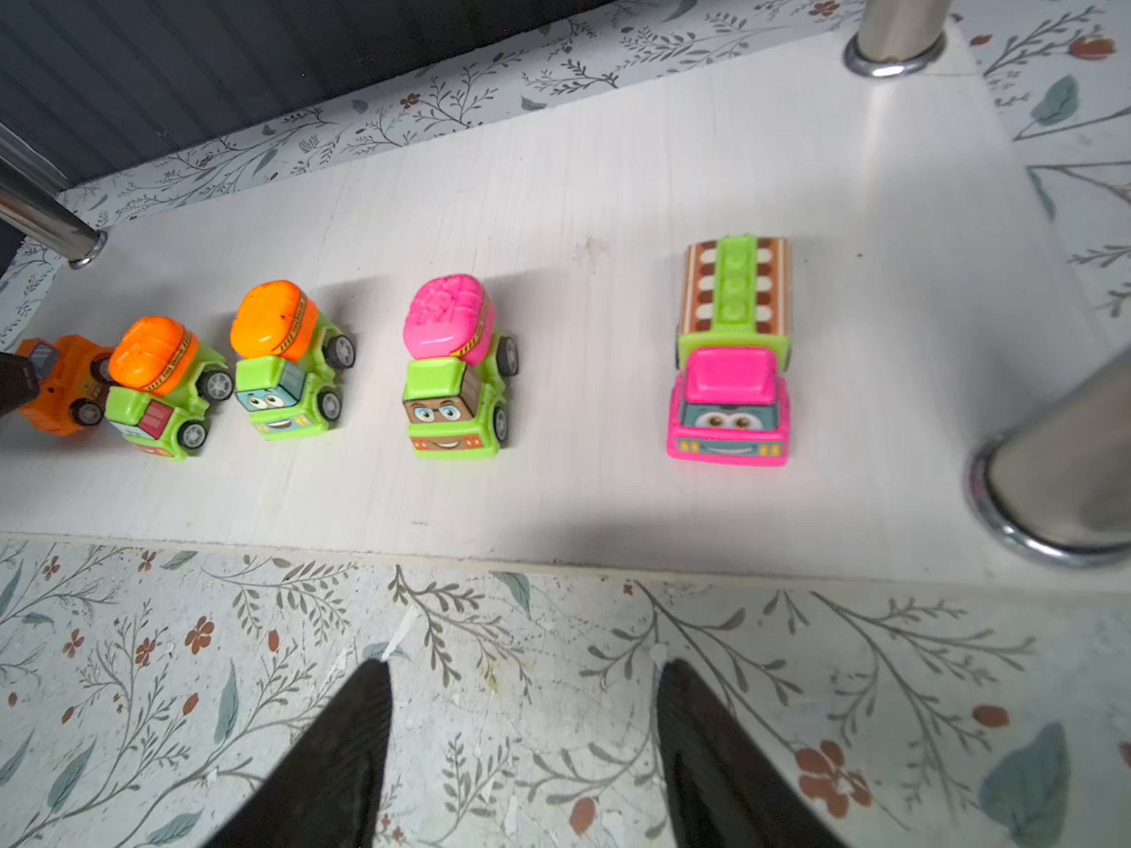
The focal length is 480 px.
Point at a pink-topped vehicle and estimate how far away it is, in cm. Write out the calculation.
Position in the image: (730, 398)
Edge pixels: (677, 346), (789, 353)
Apparent span = sqrt((789 - 677)^2 + (353 - 346)^2) = 112 px
Actual span ≈ 2.6 cm
Depth = focal length * actual span / apparent span = 480 * 2.6 / 112 = 11.1 cm
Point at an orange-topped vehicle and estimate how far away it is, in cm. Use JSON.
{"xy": [170, 372], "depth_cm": 18.8}
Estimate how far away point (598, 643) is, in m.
0.183
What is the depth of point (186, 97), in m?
0.506
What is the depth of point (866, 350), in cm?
13.2
